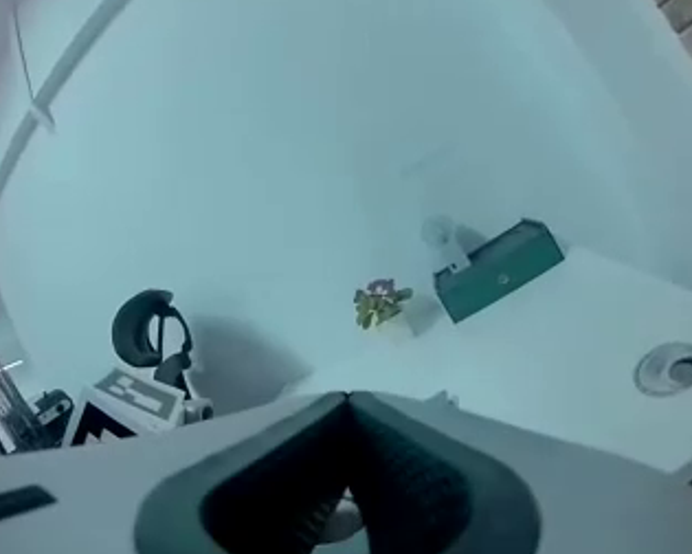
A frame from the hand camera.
Is the spot at (449, 388) further back in the scene than the spot at (269, 203)? No.
i need the depth for the spot at (627, 95)
(Unit: cm) 41.9
Compute the depth difference, the spot at (422, 357) minus the spot at (543, 300). (Unit: cm) 10.6
Please tell me the depth of the spot at (624, 229) as seen from the camera. (Unit: cm) 59.8
Let me know whether the spot at (348, 29) is farther from the camera than 100 cm. No.
